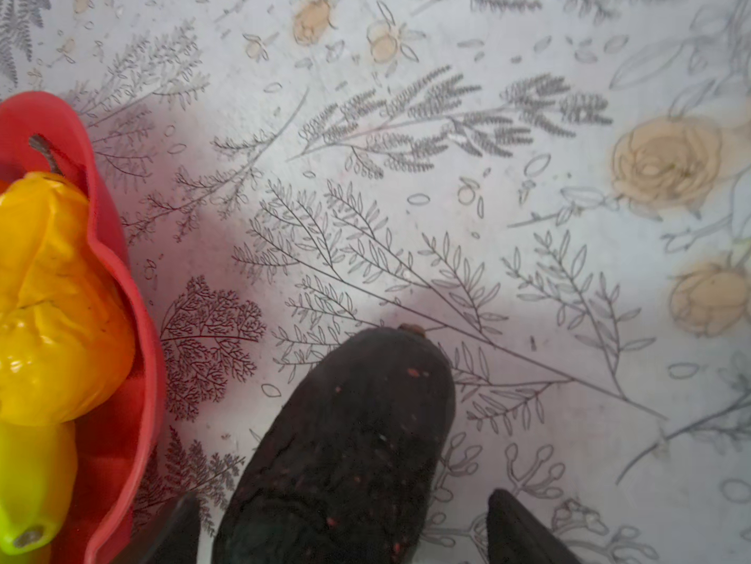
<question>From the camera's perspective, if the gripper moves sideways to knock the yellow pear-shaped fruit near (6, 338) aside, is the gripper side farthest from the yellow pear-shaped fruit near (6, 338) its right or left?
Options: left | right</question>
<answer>right</answer>
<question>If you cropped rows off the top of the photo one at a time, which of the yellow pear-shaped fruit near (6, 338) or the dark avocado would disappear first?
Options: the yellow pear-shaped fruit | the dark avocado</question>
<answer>the yellow pear-shaped fruit</answer>
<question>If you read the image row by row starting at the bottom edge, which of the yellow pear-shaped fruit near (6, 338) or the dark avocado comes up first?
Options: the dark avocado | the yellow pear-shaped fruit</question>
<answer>the dark avocado</answer>
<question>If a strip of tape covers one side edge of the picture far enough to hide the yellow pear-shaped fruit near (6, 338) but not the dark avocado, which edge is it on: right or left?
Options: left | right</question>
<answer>left</answer>
